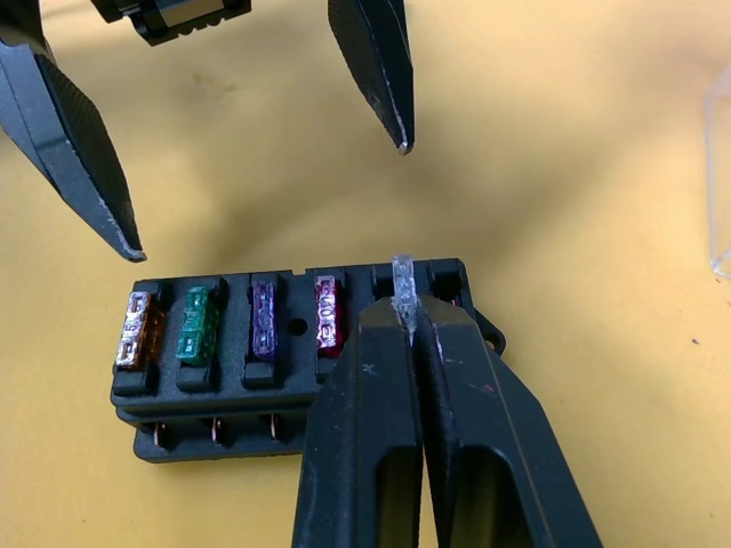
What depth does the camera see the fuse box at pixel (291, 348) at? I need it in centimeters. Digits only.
11.5
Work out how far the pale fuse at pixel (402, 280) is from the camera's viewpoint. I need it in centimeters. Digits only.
10.3
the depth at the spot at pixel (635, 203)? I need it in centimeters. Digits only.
16.2
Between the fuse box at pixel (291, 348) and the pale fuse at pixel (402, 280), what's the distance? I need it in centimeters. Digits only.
3.5
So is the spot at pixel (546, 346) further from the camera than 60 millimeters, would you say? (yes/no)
Yes
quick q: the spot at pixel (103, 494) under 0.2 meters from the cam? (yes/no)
Yes
